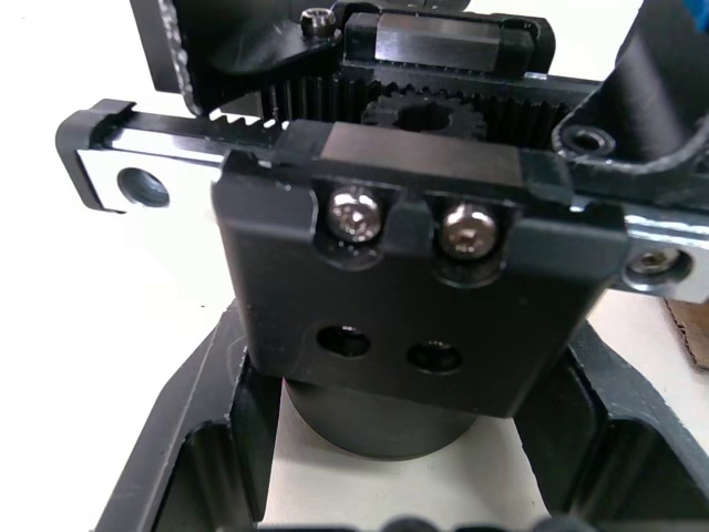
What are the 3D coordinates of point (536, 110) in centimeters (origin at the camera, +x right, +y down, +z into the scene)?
(2.9, -2.5, 6.9)

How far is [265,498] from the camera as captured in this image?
71 mm

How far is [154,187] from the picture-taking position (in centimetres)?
6.6

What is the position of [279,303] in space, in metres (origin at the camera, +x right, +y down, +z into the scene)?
(-0.009, 0.005, 0.055)

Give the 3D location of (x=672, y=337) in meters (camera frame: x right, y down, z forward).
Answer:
(0.082, 0.018, 0.110)

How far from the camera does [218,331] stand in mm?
72

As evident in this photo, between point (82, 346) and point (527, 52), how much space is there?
113 mm

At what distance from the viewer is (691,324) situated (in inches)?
4.25

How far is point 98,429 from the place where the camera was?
93mm

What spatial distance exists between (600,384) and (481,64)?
0.170ft

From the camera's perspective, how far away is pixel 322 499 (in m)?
0.089

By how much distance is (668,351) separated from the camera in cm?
10.8

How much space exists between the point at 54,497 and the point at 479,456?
0.086 meters

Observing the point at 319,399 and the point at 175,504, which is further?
the point at 319,399

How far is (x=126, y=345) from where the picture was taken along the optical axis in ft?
0.345

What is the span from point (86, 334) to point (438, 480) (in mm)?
89

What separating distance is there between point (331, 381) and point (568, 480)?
39mm

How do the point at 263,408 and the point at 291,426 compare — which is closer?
the point at 263,408

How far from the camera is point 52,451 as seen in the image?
90 mm

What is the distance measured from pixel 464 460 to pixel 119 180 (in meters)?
0.086

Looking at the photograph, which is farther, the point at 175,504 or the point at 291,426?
the point at 291,426
